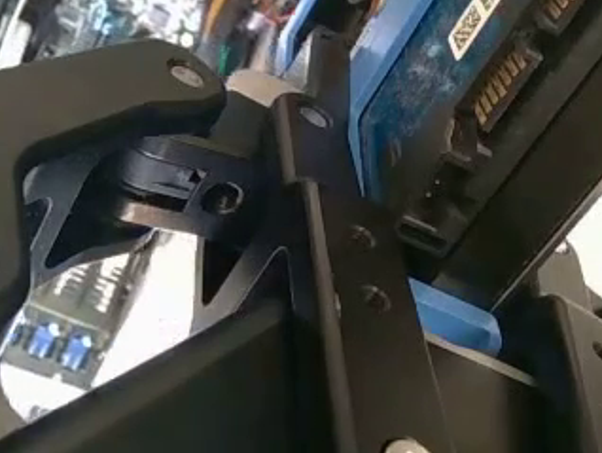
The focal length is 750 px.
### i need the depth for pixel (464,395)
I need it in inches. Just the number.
3.5

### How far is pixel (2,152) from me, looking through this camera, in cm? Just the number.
7.8

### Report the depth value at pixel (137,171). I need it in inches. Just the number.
3.9

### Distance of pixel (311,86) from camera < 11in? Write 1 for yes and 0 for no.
1

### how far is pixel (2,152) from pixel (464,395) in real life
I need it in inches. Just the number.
2.2

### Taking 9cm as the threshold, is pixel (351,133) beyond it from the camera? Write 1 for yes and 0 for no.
1

